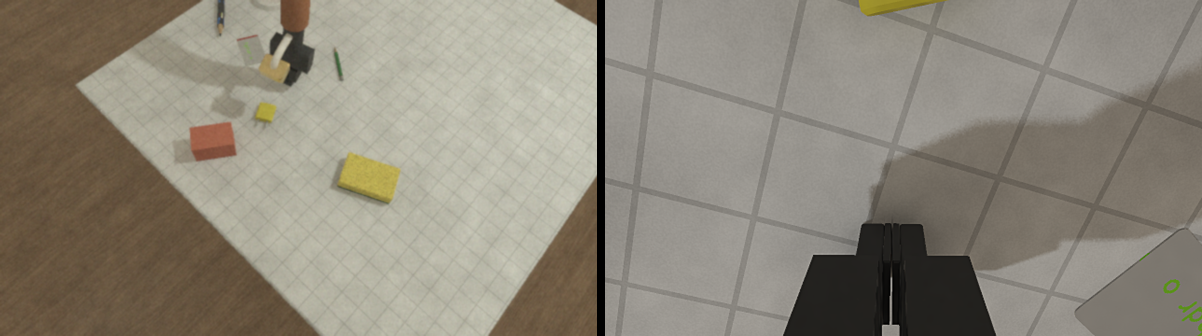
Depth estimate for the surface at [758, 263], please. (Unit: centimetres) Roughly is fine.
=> 14 cm
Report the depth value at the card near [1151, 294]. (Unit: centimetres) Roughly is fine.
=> 15 cm
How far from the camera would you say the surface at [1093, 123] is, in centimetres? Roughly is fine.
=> 13 cm
